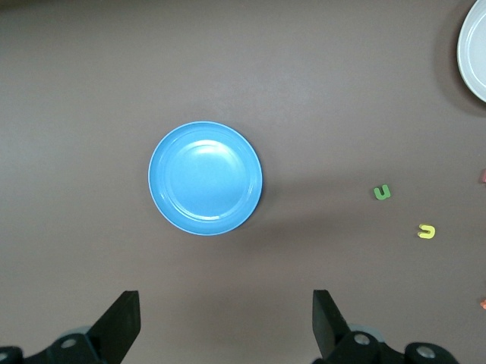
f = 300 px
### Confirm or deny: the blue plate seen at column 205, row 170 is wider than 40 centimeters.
No.

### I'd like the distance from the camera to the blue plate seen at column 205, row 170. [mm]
Approx. 522 millimeters.

